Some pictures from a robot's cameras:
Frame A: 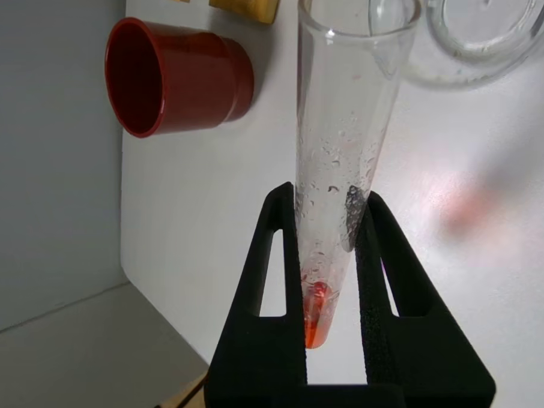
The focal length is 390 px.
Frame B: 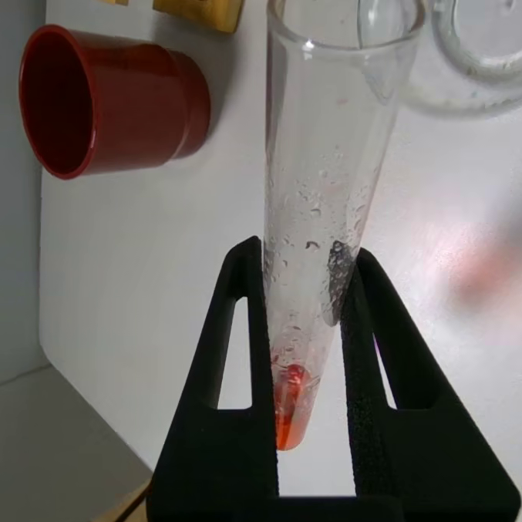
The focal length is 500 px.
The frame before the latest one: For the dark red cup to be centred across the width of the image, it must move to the right.
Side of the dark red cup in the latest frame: left.
